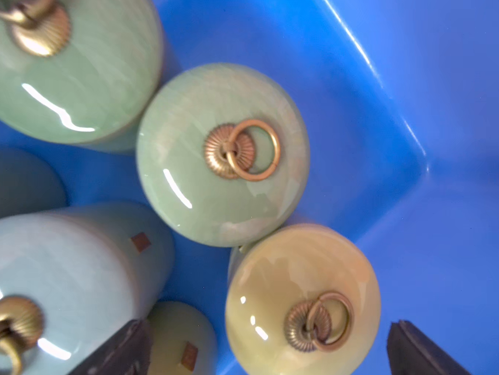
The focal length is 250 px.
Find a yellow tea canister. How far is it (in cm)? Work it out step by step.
Location: (289, 279)
Edge pixels: (243, 368), (360, 251)
Apparent span = √((360 − 243)² + (368 − 251)²) = 165 px
True span ≈ 7.8 cm
Distance from the camera = focal length × true span ÷ apparent span = 250 × 7.8 ÷ 165 = 11.8 cm
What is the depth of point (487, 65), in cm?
15.1
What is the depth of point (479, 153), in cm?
17.9
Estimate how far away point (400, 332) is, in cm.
9.1
